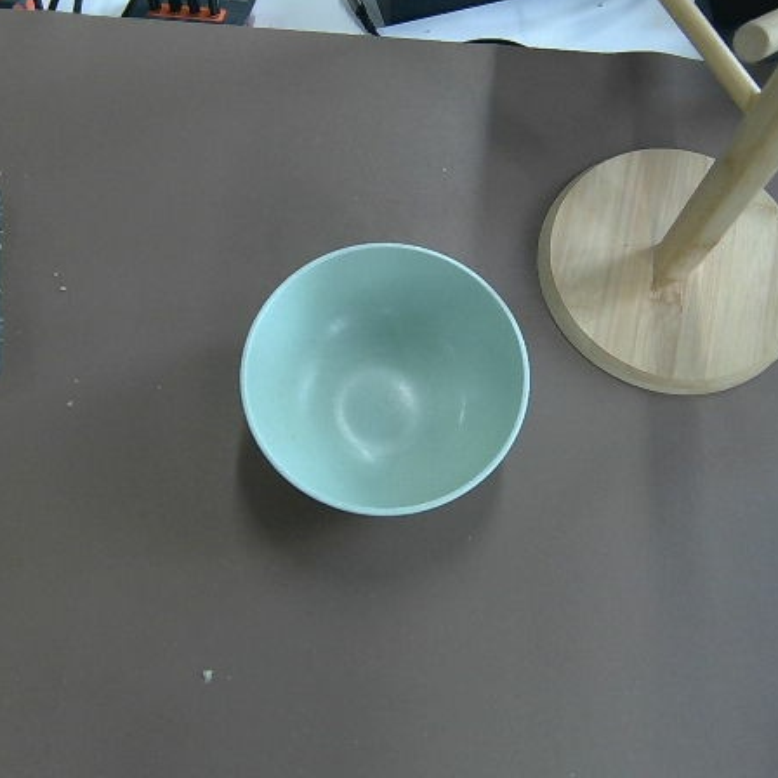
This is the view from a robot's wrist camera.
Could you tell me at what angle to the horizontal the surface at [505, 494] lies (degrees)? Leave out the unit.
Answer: 0
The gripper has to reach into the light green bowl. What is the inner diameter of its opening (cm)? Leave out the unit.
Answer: 12.3
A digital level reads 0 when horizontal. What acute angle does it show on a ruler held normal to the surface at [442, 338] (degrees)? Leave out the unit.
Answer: 41
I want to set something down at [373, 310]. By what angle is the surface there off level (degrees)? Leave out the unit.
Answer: 52
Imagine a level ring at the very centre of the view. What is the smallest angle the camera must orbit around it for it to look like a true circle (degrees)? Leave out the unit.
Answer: 18
